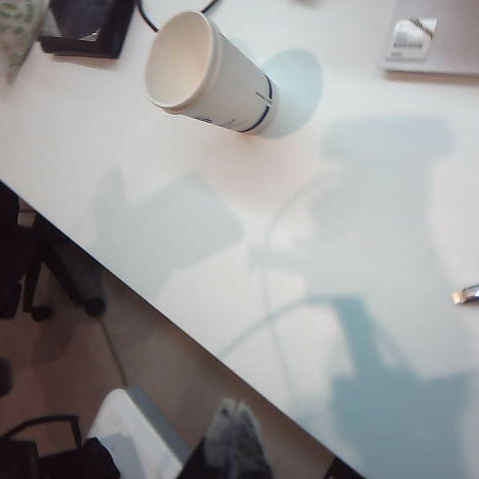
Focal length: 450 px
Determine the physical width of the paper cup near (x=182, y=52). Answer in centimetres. 6.6
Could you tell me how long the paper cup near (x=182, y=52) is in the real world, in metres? 0.105
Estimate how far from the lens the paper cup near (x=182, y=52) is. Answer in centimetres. 35.5
